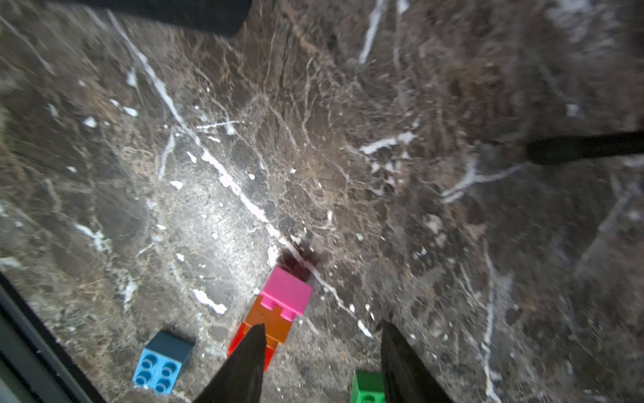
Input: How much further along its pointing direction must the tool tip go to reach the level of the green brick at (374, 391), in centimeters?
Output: about 4.4 cm
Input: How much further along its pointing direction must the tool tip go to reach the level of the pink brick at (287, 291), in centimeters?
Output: about 5.2 cm
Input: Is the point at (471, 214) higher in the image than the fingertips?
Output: yes
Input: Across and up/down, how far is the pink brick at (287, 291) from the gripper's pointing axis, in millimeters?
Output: 23 mm to the left, then 30 mm down
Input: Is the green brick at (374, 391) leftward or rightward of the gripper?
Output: right
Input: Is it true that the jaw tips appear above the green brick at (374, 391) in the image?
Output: yes
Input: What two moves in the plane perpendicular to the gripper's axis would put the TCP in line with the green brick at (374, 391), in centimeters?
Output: 4.6 cm to the right, then 12.7 cm down
